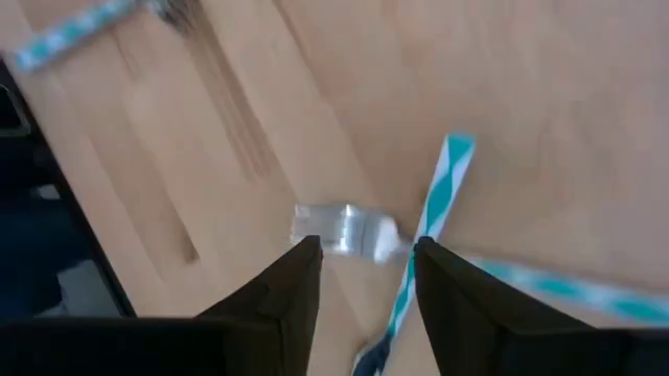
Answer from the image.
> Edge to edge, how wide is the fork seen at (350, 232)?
3.0 cm or so.
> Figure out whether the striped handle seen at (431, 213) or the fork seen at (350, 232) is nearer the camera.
It looks like the striped handle is nearer.
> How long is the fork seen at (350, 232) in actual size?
Around 7.0 cm, longest side.
